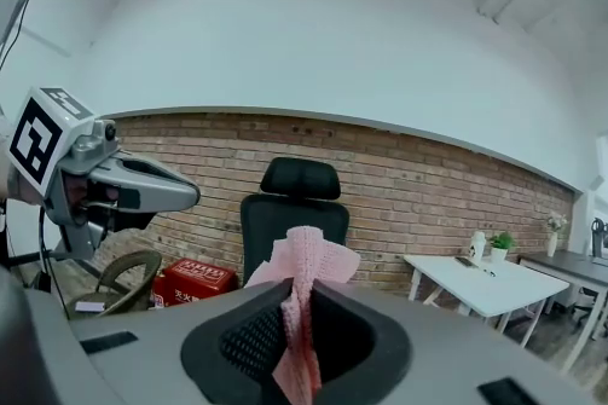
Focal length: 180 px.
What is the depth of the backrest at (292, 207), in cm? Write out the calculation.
Actual size ≈ 52.0 cm
Endpoints: (242, 228), (340, 188)
Size in pixels = √((340 - 242)² + (228 - 188)²) = 106 px
Distance from the camera = focal length × actual size / size in pixels = 180 × 52.0 / 106 = 88.3 cm
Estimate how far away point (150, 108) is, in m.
0.968
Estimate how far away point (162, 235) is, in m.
1.060
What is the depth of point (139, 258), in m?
0.729
